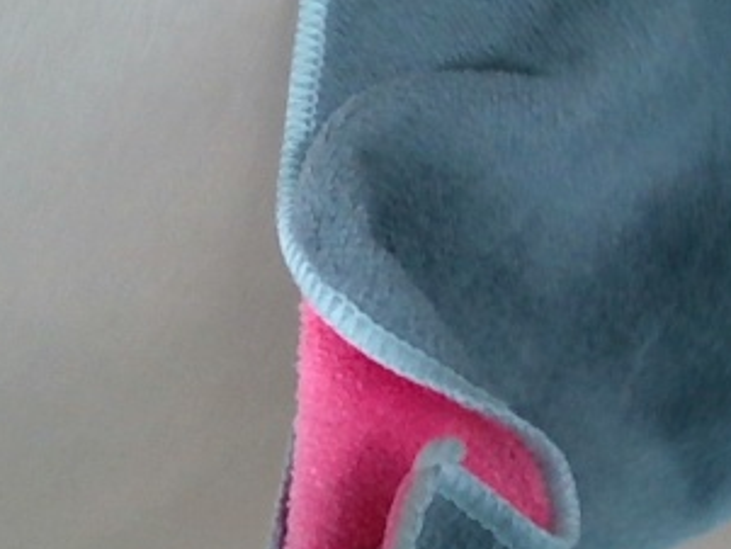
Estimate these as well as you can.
Give an estimate of the distance between the point at (x=134, y=30) and the cloth @ (x=698, y=317).

0.149 meters.

I'd like to know the distance between the point at (x=64, y=61) and the point at (x=302, y=419).

0.110 meters.

Tell me which of the point at (x=302, y=419) and the cloth @ (x=698, y=317) sits nearer to the lens.

The point at (x=302, y=419).

how about the point at (x=10, y=231), is it farther than 0.4 meters from the camera
True or false?

False.

What is the true 3D distance from the point at (x=615, y=280) to the point at (x=350, y=404)?

0.080 meters.

closest to cam between the point at (x=615, y=280) and the point at (x=350, y=404)?

The point at (x=350, y=404).

Guess how far the point at (x=149, y=163) is from the lens.

0.234 meters.

